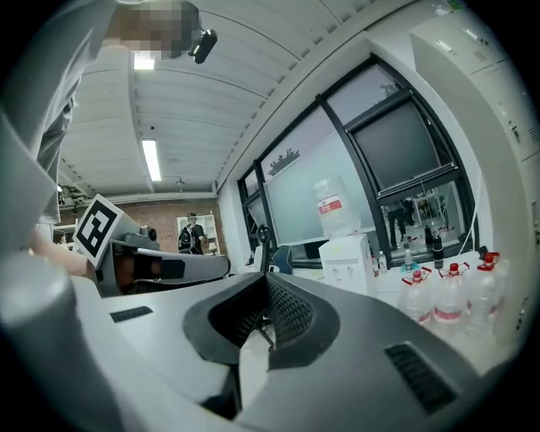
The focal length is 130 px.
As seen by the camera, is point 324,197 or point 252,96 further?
point 252,96

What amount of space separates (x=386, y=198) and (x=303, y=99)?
5.266ft

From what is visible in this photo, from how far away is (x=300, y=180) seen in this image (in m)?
1.850

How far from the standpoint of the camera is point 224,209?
352.4 cm

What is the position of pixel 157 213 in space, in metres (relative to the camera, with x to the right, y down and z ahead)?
(-3.031, 0.043, 2.838)

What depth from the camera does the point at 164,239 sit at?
280.3cm

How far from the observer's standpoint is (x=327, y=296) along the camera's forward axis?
6.4cm

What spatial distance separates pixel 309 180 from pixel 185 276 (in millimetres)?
1828

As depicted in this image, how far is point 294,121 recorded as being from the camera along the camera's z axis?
1728mm

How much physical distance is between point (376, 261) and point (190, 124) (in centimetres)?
294.7

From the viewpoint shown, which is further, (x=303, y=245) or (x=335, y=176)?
(x=303, y=245)

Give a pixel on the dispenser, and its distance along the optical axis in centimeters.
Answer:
[352,264], 69.9 centimeters

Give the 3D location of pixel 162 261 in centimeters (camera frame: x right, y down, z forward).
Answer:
(-10.0, 4.6, 9.5)

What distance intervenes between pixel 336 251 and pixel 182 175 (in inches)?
138.09

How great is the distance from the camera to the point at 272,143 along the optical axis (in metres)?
2.202

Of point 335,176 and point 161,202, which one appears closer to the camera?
point 335,176

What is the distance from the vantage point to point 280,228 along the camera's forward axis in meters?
2.286

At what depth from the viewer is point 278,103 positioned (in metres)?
1.465
